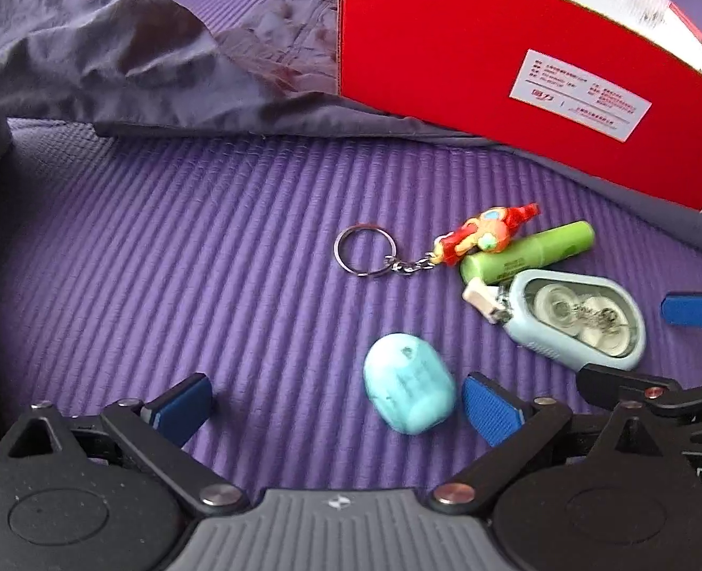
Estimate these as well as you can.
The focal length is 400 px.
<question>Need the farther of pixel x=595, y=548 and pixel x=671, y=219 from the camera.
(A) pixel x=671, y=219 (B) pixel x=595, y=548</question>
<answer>(A) pixel x=671, y=219</answer>
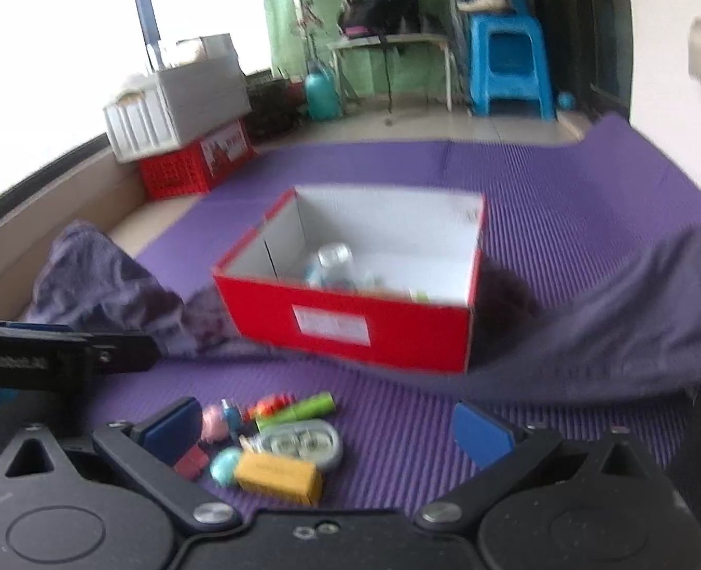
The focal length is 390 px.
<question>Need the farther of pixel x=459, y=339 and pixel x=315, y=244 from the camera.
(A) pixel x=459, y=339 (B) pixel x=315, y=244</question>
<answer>(B) pixel x=315, y=244</answer>
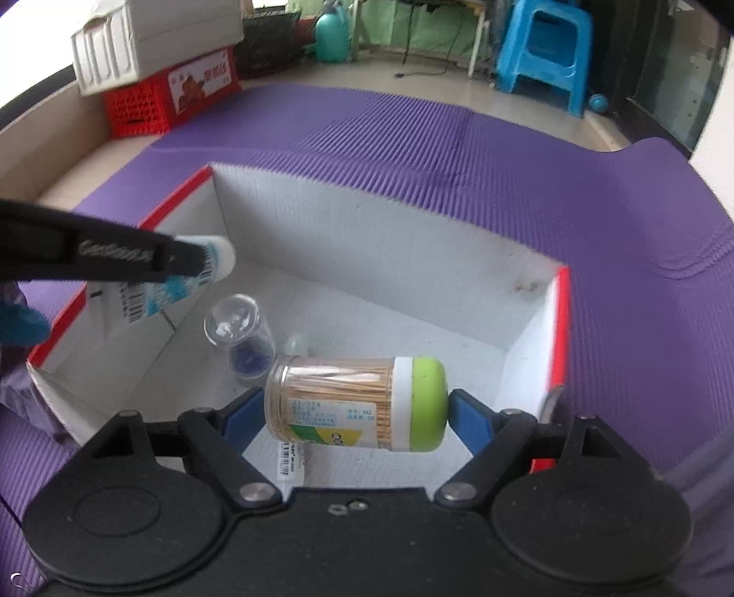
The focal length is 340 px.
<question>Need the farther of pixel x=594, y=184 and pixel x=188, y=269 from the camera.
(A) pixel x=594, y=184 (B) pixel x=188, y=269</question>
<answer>(A) pixel x=594, y=184</answer>
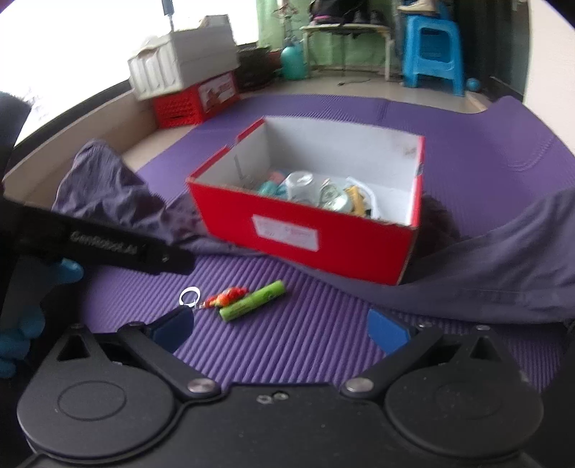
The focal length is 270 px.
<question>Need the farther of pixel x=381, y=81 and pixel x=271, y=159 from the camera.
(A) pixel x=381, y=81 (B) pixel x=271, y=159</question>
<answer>(A) pixel x=381, y=81</answer>
